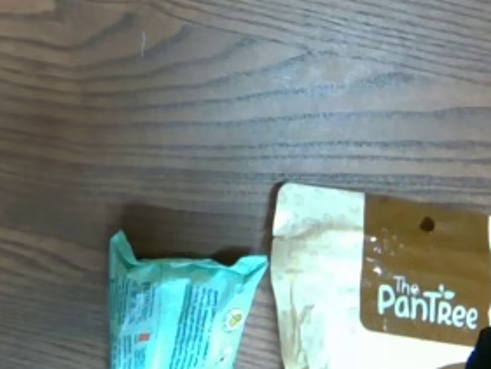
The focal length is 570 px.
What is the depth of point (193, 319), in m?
0.268
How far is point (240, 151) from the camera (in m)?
0.294
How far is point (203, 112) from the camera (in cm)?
29.2
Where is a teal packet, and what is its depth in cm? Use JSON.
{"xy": [179, 299], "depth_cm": 26.7}
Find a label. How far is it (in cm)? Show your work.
Location: (427, 243)
Edges: (419, 338), (433, 207)
Apparent span = sqrt((433 - 419)^2 + (338 - 207)^2) = 132 px
True span: about 6.5 cm
Distance = focal length * true span / apparent span = 570 * 6.5 / 132 = 28.1 cm
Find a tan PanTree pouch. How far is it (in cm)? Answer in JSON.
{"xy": [399, 273], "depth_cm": 27.4}
